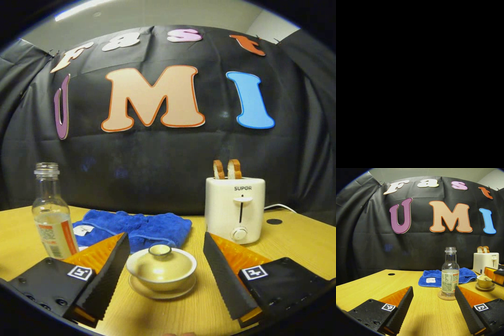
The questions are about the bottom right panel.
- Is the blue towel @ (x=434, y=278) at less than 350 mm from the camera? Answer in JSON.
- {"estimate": false}
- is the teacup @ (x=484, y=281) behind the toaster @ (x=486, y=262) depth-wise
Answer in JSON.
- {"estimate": false}
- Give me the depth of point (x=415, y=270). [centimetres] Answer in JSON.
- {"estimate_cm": 68.9}
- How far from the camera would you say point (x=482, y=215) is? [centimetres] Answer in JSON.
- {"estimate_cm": 50.0}
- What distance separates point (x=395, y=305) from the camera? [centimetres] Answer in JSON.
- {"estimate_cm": 8.2}
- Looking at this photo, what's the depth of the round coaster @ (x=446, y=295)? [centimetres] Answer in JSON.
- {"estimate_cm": 25.2}
